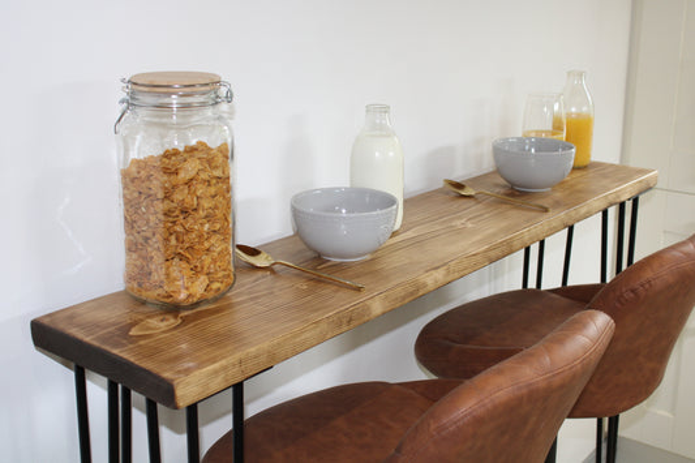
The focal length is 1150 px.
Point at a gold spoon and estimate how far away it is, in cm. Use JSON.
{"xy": [270, 261], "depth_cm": 146.9}
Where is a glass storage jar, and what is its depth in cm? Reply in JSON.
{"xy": [177, 187], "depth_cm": 128.9}
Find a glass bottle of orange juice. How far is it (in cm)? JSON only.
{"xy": [579, 116], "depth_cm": 200.9}
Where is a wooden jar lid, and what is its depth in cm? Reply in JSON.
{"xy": [174, 81], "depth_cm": 128.7}
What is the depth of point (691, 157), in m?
2.59
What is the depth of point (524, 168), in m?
1.79
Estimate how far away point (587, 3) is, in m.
2.36
